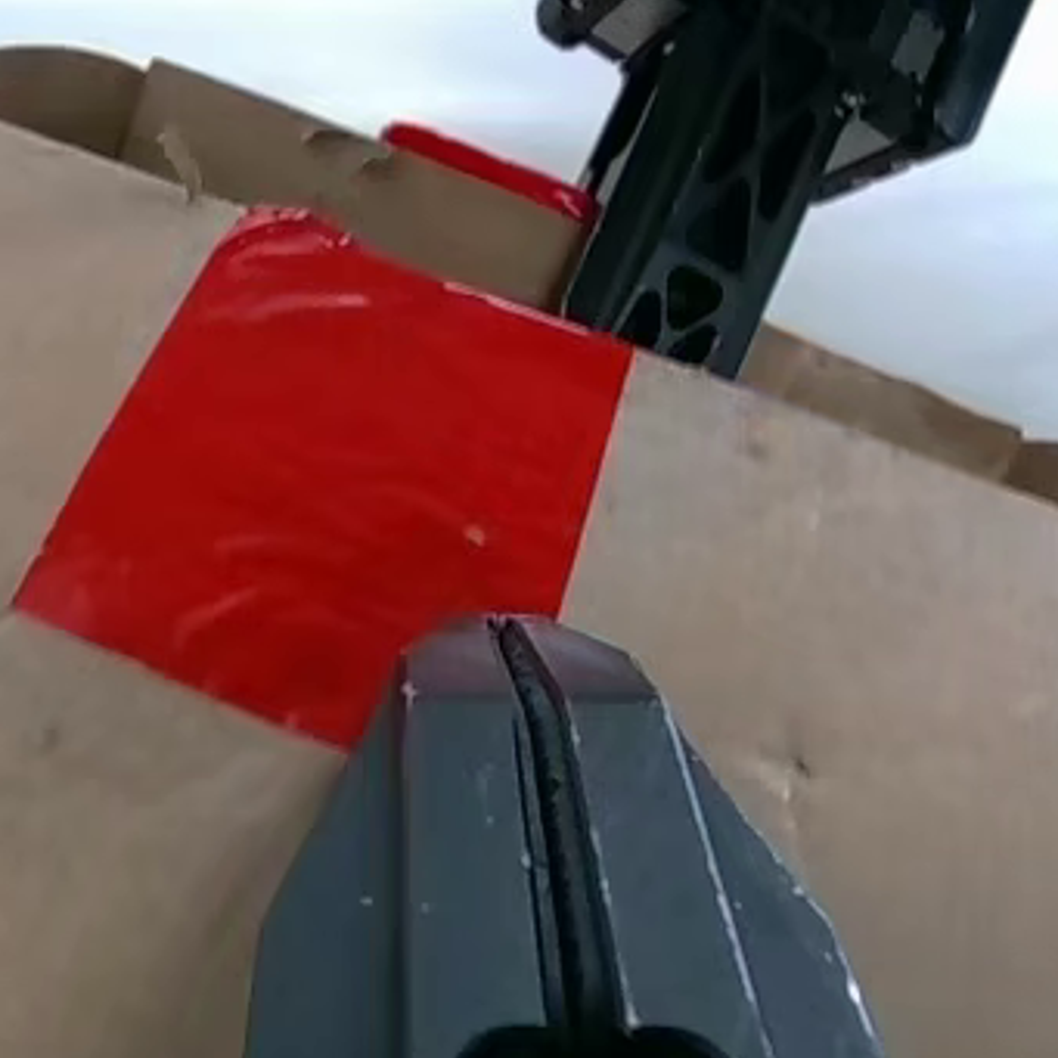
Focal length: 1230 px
Depth reading at the red tape in mm?
=> 115 mm
How broad is the red tape in mm?
=> 45 mm
